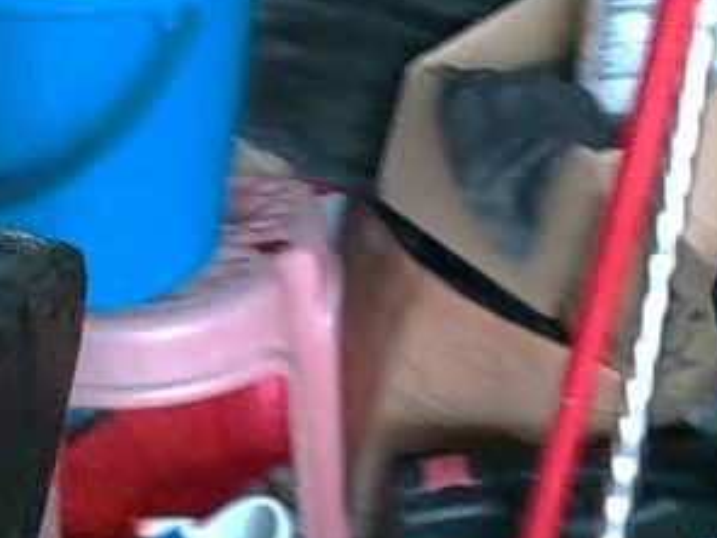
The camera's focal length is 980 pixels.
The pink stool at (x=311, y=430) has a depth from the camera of 0.825 m.
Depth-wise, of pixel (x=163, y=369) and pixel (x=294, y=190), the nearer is pixel (x=163, y=369).
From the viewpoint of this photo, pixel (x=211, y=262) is 0.739 m away.
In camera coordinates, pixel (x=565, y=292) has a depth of 0.686 m.
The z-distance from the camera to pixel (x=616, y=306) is 0.641 m.
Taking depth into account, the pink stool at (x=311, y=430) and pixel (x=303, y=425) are 0.012 m apart.
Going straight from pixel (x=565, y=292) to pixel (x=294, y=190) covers 0.254 m.
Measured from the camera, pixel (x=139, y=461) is 0.873 m away.
